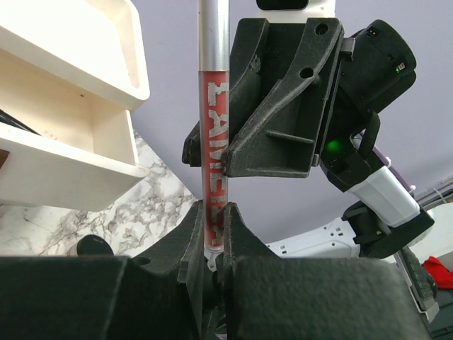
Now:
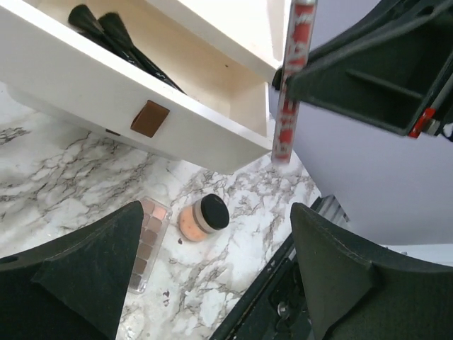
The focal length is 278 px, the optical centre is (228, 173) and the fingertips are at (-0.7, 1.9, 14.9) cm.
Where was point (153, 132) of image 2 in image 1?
out of view
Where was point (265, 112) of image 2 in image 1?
[131, 140]
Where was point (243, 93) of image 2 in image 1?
[105, 124]
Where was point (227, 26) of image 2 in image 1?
[73, 56]
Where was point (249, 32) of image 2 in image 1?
[101, 62]
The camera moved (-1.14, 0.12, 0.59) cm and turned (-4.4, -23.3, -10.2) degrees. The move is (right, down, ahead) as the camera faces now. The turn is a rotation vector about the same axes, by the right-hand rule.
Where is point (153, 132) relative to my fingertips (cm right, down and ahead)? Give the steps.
Match in image 1: out of view, so can't triangulate
Estimated depth: about 25.1 cm
Right of the camera = (x - centre x) * depth / focal length = (153 - 228) * 25.1 / 278 = -6.8 cm
Down from the camera = (y - centre y) * depth / focal length = (132 - 173) * 25.1 / 278 = -3.7 cm
Offset = (right, down, depth) - fingertips = (-6.8, -3.7, 25.1) - (-0.7, 1.9, 14.9) = (-6.1, -5.6, 10.2) cm
Would closing now pinch that exact spot? no
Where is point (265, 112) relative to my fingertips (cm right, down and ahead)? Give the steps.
Match in image 1: (131, 140)
Lens distortion: small
Corrected for the turn = (131, 140) rotated by (4.4, 23.3, 10.2) degrees = (256, 114)
Parallax in x = 256 - 265 = -9 px, too small to triangulate
Estimated depth: about 31.0 cm
Right of the camera = (x - centre x) * depth / focal length = (265 - 228) * 31.0 / 278 = 4.1 cm
Down from the camera = (y - centre y) * depth / focal length = (112 - 173) * 31.0 / 278 = -6.8 cm
Offset = (right, down, depth) - fingertips = (4.1, -6.8, 31.0) - (-0.7, 1.9, 14.9) = (4.8, -8.7, 16.1) cm
Would closing now pinch that exact spot? no
